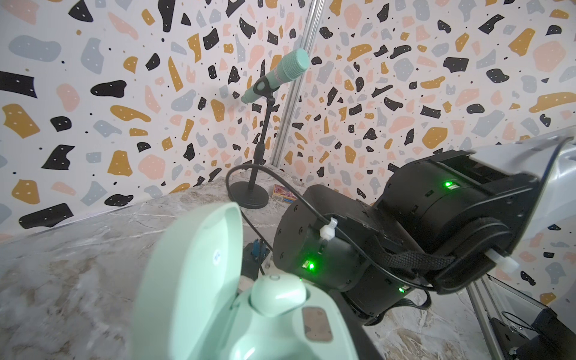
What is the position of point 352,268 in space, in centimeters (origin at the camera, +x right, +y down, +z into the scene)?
(5.2, 5.6, 15.3)

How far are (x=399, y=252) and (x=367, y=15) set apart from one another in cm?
74.3

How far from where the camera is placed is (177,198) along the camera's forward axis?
1.574 ft

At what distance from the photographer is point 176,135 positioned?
463 mm

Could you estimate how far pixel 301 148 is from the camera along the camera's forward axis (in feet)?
2.737

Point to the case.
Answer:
[193,280]

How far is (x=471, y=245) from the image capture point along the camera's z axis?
0.417 ft

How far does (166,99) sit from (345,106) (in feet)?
1.841

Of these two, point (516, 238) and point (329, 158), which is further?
point (329, 158)

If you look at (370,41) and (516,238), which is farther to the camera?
(370,41)

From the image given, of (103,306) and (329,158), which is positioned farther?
(329,158)

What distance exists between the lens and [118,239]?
34.3 centimetres

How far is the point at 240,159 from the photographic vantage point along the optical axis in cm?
70.1

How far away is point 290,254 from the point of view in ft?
0.501

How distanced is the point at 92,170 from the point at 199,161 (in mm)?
225

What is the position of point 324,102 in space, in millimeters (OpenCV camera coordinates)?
(149, -302, 745)

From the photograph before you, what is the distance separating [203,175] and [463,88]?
769mm

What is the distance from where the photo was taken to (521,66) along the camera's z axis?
19.71 inches
